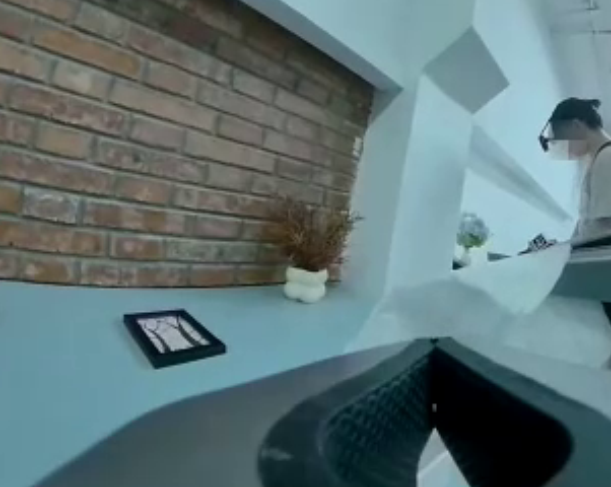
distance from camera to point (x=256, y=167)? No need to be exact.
about 32 in

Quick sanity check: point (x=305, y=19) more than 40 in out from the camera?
no

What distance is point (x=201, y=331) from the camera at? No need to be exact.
about 21 in

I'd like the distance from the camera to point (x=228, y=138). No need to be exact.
about 29 in

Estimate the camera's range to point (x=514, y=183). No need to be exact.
about 81 in

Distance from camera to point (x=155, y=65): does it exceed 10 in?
yes

